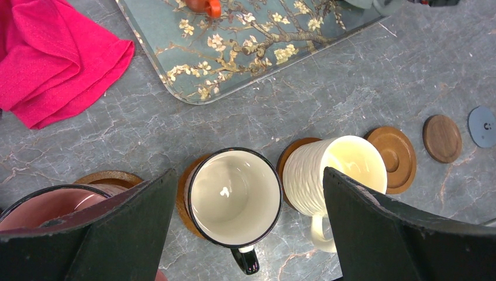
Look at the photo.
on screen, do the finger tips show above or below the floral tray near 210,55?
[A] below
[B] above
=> A
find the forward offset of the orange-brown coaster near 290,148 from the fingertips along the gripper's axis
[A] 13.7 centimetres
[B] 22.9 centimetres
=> A
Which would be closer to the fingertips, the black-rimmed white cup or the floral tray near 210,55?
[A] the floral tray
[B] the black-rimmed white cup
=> B
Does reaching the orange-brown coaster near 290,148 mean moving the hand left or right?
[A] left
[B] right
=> B
